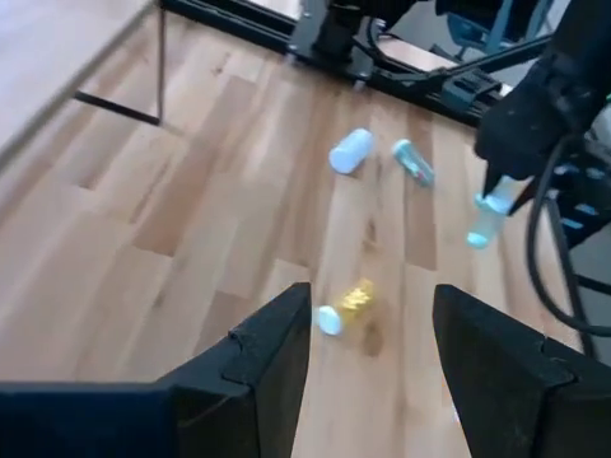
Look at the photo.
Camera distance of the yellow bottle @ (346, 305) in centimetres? 38.7 cm.
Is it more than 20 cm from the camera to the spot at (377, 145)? Yep.
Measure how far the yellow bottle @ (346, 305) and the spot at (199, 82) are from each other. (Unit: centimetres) 33.7 cm.
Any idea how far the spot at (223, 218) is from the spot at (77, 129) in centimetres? 17.4 cm.
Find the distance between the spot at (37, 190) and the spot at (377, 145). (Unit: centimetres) 37.8 cm.
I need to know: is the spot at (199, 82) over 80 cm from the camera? Nope.
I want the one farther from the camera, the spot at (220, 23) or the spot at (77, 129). The spot at (220, 23).
